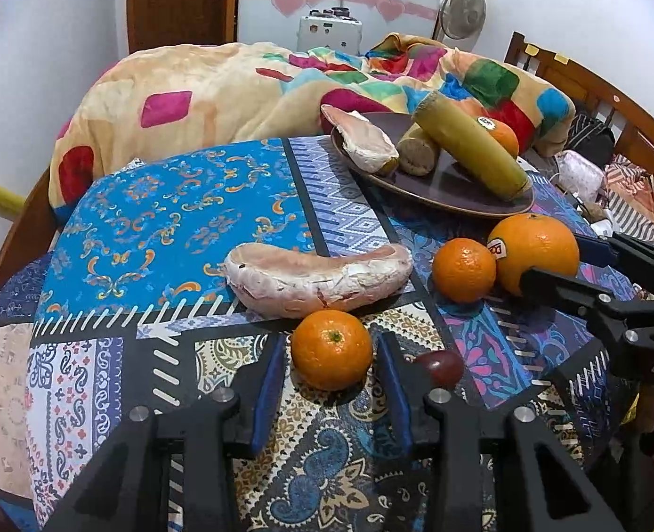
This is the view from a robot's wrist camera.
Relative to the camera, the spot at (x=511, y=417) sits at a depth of 0.061 m.
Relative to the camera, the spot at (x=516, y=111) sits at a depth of 0.501 m.
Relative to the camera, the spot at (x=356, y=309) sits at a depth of 0.144 m.
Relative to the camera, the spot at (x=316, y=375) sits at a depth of 0.103 m.
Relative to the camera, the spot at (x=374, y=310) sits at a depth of 0.145 m.
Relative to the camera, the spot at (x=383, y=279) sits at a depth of 0.132 m.
